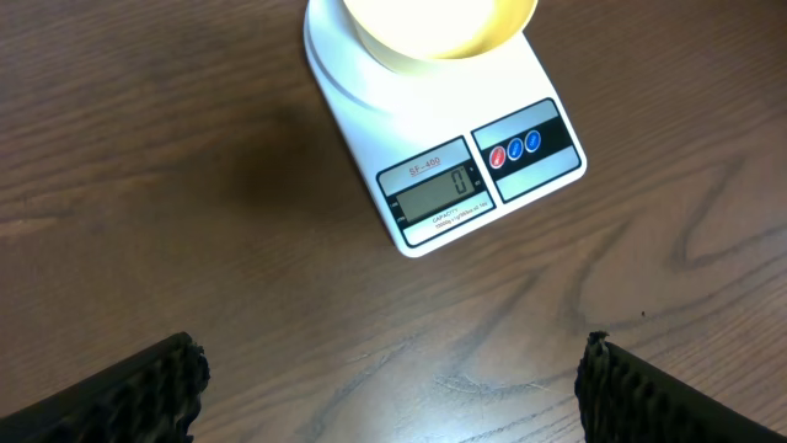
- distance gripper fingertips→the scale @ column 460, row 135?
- 207 mm.
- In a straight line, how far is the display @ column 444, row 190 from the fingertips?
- 187 mm.
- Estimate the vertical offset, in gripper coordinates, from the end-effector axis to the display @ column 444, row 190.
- Down 28 mm.
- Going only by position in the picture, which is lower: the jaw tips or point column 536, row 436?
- Point column 536, row 436.
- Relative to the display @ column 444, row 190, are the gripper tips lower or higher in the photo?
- Lower.
